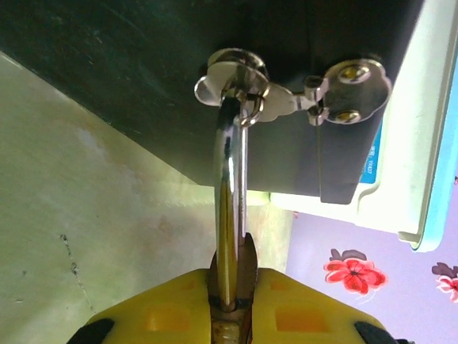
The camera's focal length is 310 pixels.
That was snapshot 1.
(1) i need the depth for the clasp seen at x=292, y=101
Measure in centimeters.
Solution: The clasp seen at x=292, y=101 sits 6.6 cm from the camera.
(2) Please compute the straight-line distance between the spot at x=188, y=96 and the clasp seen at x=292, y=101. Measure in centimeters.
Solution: The spot at x=188, y=96 and the clasp seen at x=292, y=101 sit about 2.5 cm from each other.
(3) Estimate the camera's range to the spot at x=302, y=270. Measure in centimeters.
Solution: In camera coordinates, the spot at x=302, y=270 has a depth of 67.1 cm.
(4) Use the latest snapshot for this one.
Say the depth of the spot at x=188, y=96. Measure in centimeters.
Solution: The spot at x=188, y=96 lies at roughly 7.5 cm from the camera.
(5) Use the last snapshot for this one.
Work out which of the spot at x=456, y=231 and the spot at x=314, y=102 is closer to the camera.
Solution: Checking the spot at x=456, y=231 against the spot at x=314, y=102, the one with less depth is the spot at x=314, y=102.
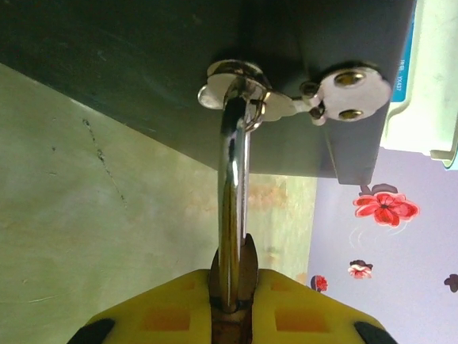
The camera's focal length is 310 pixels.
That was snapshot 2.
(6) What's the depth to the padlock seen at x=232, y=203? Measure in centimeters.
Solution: Looking through the camera, the padlock seen at x=232, y=203 is about 6.7 cm away.
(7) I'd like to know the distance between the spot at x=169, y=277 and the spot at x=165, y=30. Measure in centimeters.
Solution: A string stretched from the spot at x=169, y=277 to the spot at x=165, y=30 would measure 12.2 cm.
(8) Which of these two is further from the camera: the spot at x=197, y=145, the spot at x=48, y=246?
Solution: Between the spot at x=197, y=145 and the spot at x=48, y=246, the greater distance from the camera belongs to the spot at x=197, y=145.
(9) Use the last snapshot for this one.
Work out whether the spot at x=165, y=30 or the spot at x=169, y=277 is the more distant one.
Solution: When the spot at x=165, y=30 and the spot at x=169, y=277 are compared by camera distance, the farther is the spot at x=169, y=277.
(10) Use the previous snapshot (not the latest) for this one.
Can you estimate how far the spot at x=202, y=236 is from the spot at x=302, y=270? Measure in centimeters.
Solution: In the real scene, the spot at x=302, y=270 and the spot at x=202, y=236 are separated by 53.4 cm, point to point.
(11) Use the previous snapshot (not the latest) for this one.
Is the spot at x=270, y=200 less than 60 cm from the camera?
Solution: Yes
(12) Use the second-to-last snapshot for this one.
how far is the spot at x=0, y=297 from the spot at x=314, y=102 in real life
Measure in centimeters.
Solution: Measured point to point, the spot at x=314, y=102 and the spot at x=0, y=297 are 8.8 cm apart.
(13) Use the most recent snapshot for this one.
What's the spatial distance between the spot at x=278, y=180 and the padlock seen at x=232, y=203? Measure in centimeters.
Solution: Measured point to point, the spot at x=278, y=180 and the padlock seen at x=232, y=203 are 27.1 cm apart.
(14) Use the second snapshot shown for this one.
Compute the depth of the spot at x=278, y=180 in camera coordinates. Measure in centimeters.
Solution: The distance between the lens and the spot at x=278, y=180 is 33.2 cm.
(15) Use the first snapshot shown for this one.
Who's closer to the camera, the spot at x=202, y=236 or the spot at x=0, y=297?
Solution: Between the spot at x=202, y=236 and the spot at x=0, y=297, the lens is nearest to the spot at x=0, y=297.
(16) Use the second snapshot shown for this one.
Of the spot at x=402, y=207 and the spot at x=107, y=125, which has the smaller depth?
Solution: Comparing the spot at x=402, y=207 with the spot at x=107, y=125, the nearer to the camera is the spot at x=107, y=125.
